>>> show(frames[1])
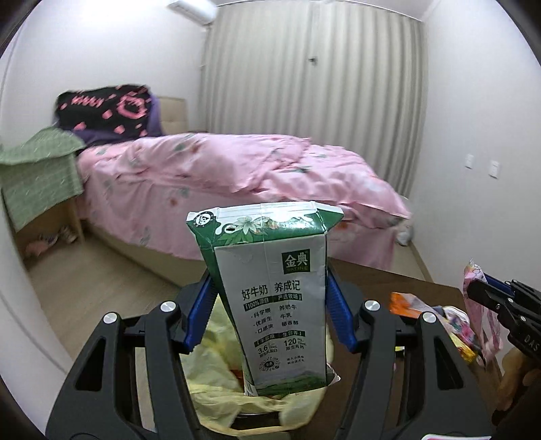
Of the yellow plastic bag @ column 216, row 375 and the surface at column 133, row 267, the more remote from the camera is the surface at column 133, row 267.
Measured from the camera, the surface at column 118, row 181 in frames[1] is 810 mm away.
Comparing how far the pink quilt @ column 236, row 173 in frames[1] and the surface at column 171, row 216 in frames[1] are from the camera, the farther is the surface at column 171, row 216 in frames[1].
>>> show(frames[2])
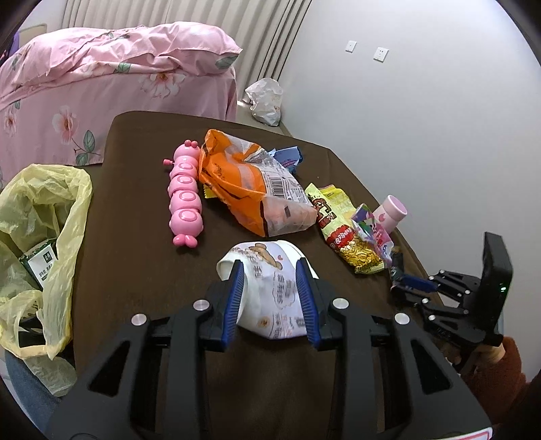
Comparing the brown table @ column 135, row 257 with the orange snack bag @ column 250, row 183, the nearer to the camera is the brown table.
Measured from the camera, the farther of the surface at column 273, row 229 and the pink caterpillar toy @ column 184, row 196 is the surface at column 273, row 229.
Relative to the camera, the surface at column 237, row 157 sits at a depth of 256 mm.
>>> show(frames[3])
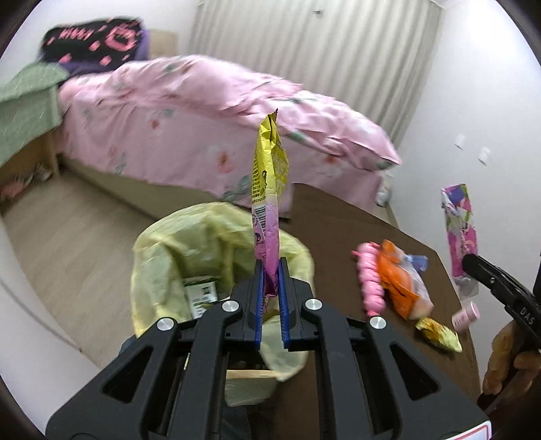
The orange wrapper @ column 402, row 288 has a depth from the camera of 260 mm.
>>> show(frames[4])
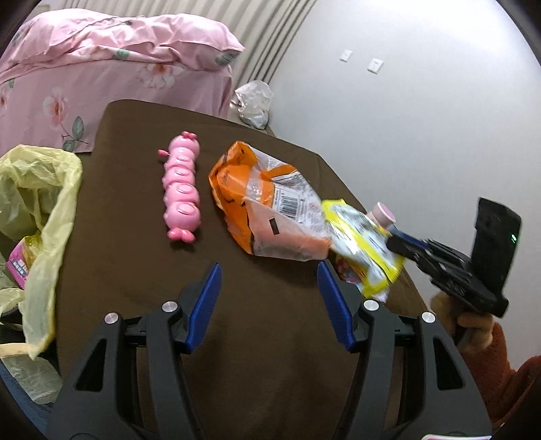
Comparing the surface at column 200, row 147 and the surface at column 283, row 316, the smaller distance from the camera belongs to the surface at column 283, row 316.
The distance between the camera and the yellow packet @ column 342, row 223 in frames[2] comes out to 255 mm.
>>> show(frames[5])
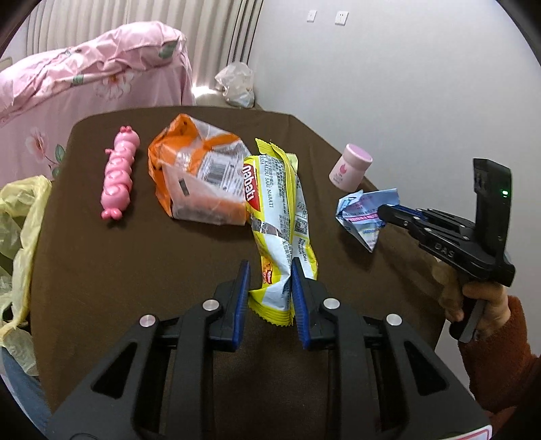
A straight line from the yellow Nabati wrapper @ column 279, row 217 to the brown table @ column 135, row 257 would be 127 mm long.
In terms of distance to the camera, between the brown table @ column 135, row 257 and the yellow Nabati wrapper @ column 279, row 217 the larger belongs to the brown table.
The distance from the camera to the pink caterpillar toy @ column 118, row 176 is 171 mm.
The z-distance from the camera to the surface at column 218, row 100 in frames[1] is 2319 mm.
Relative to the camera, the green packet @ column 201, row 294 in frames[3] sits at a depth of 336 mm.
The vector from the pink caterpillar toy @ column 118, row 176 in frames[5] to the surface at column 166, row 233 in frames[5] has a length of 82 mm.
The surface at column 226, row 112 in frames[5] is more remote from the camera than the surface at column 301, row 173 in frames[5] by 97 mm.
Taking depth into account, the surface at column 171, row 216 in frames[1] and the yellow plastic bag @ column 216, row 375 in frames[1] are 648 mm apart.
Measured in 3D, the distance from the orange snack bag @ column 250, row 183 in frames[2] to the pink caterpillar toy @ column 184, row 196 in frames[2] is 78 mm.
